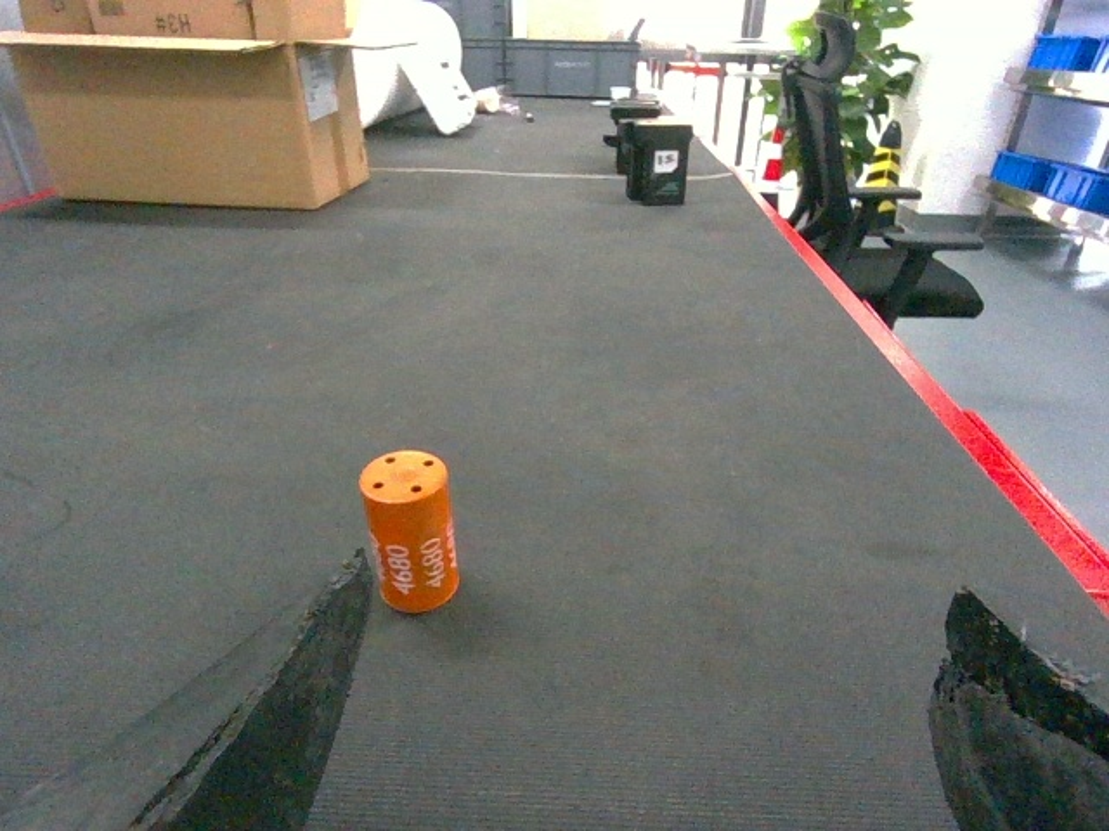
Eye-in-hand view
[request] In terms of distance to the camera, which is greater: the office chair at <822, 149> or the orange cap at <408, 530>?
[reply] The office chair.
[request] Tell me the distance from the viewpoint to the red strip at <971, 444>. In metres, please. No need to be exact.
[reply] 0.56 metres.
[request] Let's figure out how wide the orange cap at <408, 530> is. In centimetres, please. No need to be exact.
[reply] 4 centimetres.
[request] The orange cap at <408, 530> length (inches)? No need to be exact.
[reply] 4 inches.
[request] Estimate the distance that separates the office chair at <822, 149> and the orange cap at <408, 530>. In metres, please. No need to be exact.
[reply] 1.85 metres.
